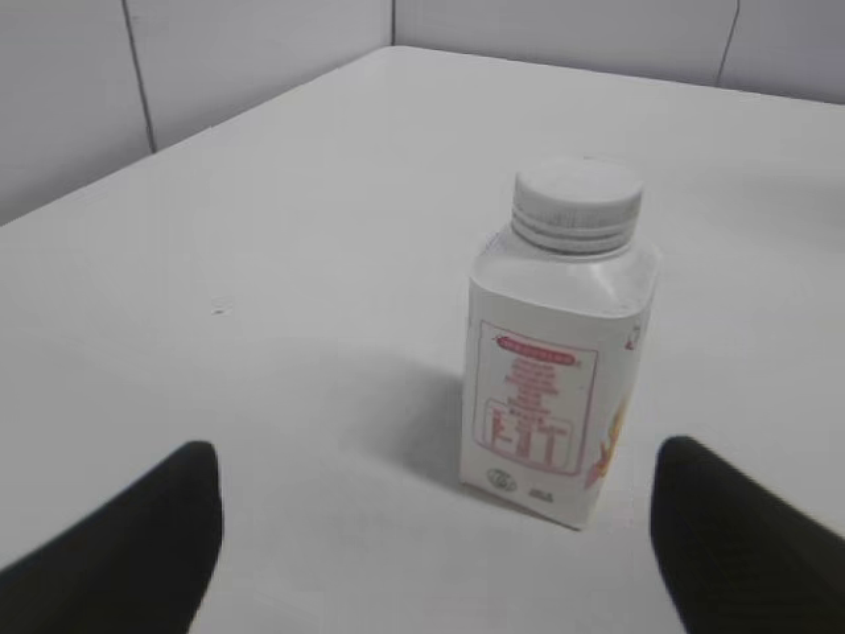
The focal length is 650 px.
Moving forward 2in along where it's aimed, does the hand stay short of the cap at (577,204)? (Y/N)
Y

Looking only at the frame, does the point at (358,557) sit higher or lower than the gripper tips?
lower

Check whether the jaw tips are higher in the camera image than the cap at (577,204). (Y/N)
N

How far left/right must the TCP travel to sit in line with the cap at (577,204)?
right: 1.6in

